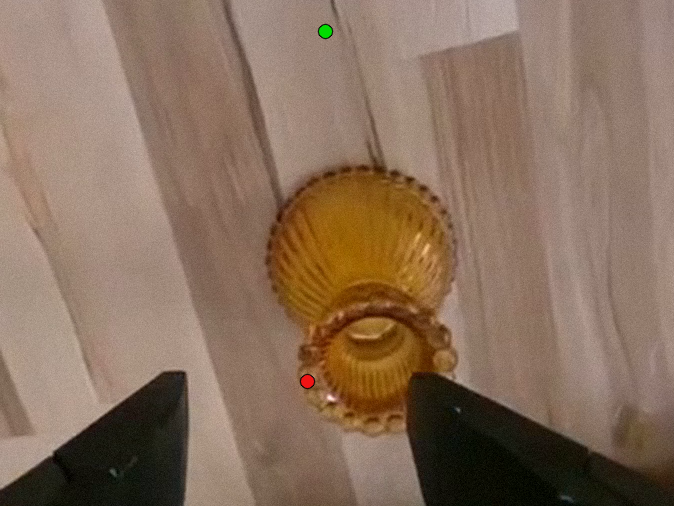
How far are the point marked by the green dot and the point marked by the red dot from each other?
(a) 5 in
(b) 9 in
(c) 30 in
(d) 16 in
a
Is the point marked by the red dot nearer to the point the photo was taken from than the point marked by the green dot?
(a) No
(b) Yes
b
